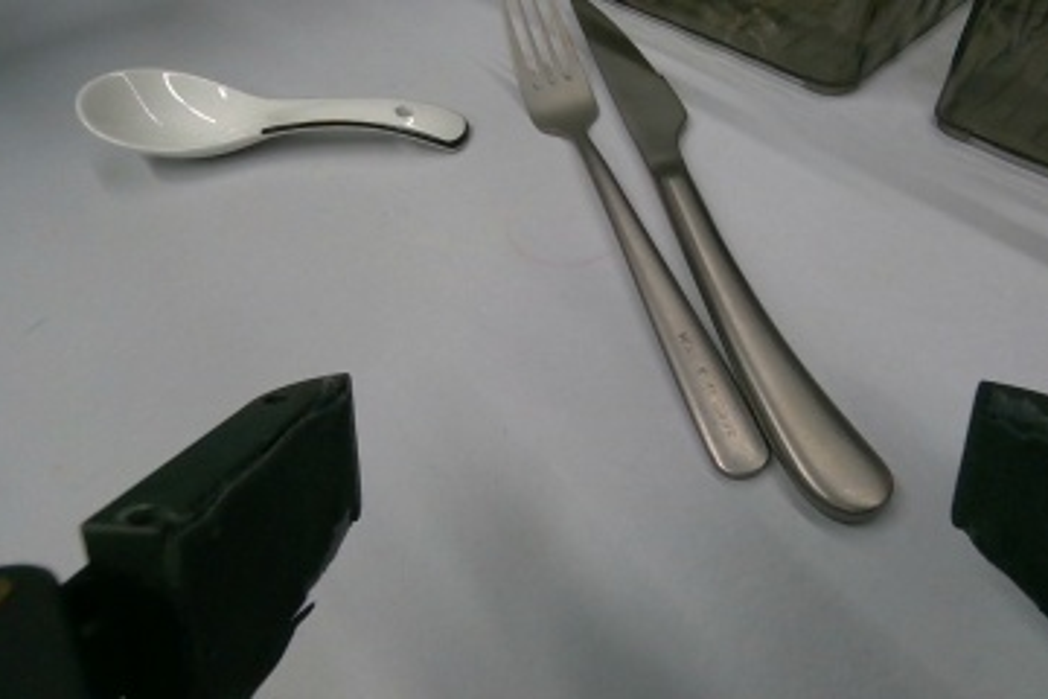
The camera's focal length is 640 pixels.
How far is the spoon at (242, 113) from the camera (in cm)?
21.5
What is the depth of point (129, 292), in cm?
19.2
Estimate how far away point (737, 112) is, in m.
0.21
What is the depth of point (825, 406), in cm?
13.9
